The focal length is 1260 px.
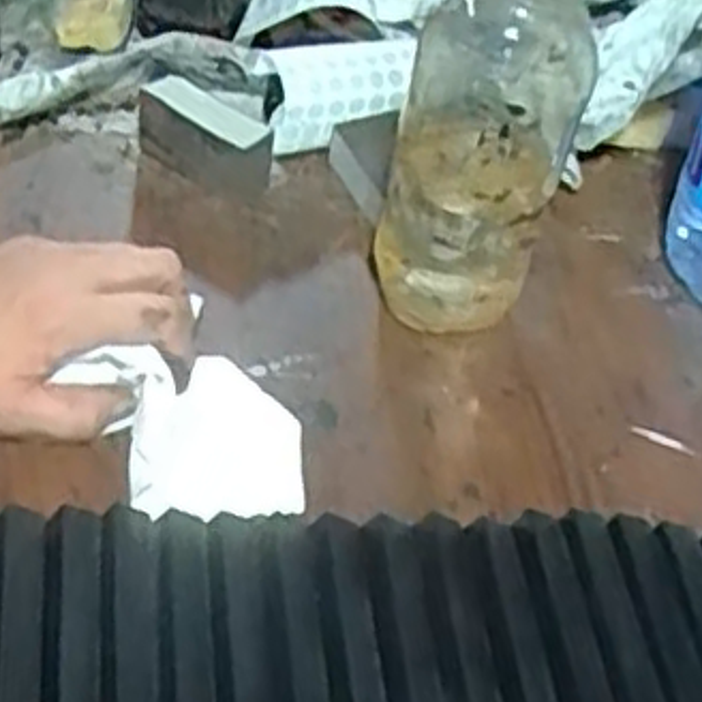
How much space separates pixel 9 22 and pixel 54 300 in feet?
1.022

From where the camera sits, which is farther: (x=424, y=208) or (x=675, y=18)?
(x=675, y=18)

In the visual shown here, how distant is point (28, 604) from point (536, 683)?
0.569ft

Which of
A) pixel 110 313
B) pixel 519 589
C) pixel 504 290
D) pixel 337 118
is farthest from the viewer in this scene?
pixel 337 118

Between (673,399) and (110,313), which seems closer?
(110,313)

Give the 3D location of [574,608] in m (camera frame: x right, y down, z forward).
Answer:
(0.078, 0.090, 0.446)

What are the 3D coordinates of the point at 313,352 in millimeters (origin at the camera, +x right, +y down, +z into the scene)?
(-17, 0, 565)

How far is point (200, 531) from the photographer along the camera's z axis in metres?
0.456

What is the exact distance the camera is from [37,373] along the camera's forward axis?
501 millimetres

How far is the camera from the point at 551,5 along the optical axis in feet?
1.719

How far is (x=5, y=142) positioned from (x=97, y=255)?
0.146 metres

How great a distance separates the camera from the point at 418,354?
58.0 cm

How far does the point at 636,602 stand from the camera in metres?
0.453

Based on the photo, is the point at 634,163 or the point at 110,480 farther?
the point at 634,163

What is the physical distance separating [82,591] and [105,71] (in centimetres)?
35.3

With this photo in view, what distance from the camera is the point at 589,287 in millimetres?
619

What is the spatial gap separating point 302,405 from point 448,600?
0.133 m

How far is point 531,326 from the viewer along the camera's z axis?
60.2cm

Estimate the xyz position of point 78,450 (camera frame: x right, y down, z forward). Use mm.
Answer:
(-114, 41, 518)

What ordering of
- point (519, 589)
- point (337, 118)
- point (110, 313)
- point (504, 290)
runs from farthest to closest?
point (337, 118)
point (504, 290)
point (110, 313)
point (519, 589)

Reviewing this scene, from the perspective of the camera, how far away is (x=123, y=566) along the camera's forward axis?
0.438 m

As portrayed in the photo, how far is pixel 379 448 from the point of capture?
1.776ft

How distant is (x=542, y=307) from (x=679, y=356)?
6.8 cm
